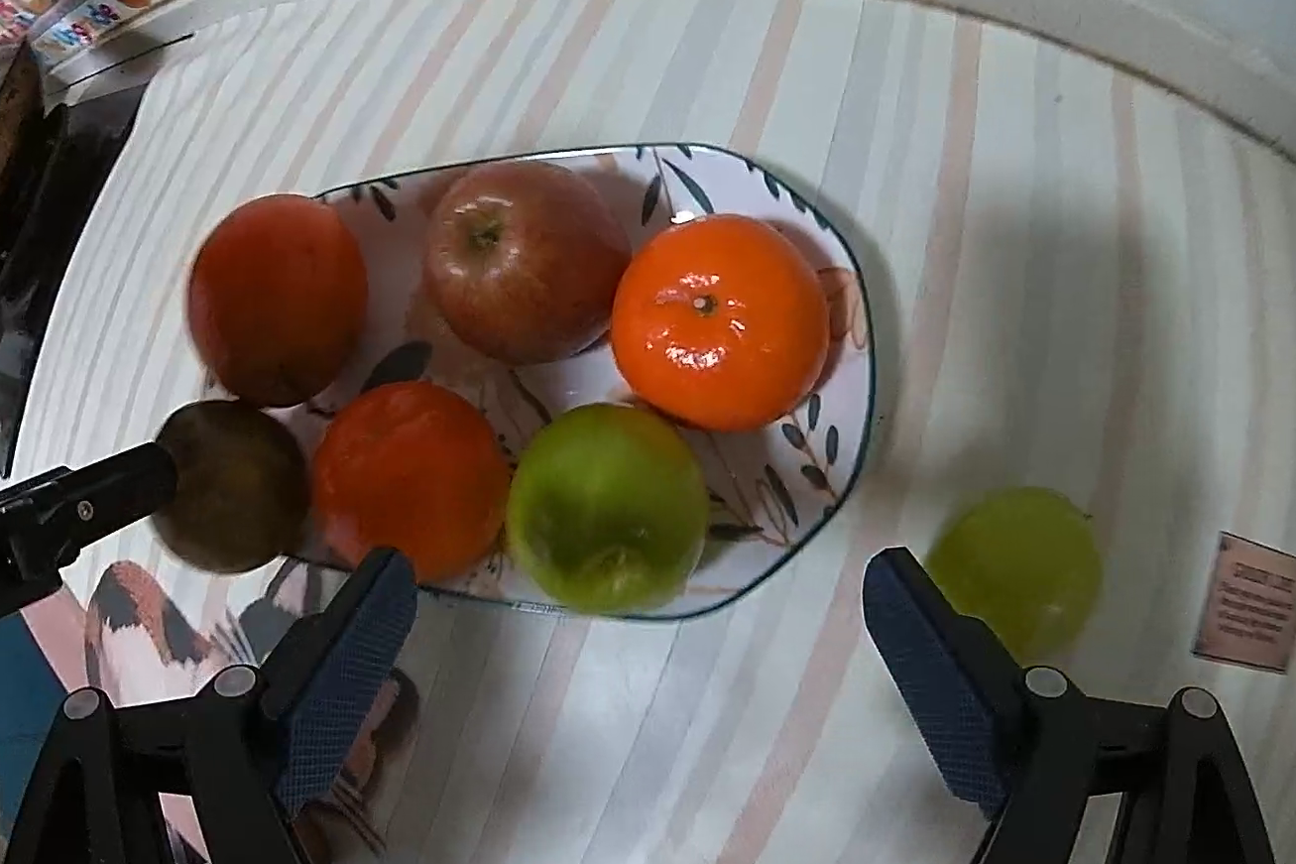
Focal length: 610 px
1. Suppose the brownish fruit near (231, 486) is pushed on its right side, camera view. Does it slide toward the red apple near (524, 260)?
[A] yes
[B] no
[B]
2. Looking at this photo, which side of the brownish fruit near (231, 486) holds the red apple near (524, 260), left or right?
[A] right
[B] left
[A]
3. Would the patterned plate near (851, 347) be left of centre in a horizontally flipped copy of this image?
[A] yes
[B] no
[A]
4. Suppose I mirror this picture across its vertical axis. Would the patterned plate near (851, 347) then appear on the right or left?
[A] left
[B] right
[A]
